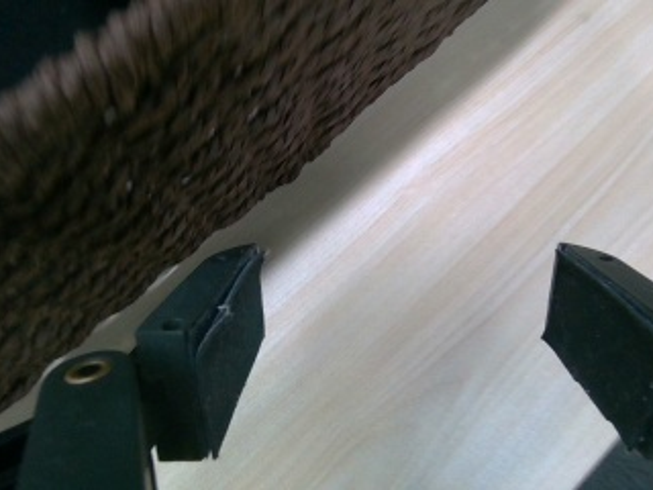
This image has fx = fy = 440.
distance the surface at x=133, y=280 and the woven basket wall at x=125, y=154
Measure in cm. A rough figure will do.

8cm or so.

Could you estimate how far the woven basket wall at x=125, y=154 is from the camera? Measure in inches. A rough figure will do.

Roughly 4in from the viewpoint.

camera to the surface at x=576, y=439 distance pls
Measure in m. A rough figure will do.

It's roughly 0.19m from the lens.

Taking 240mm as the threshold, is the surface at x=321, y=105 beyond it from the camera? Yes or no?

no

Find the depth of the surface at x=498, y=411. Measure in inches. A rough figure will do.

I'd estimate 7in.

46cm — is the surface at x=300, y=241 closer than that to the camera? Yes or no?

yes

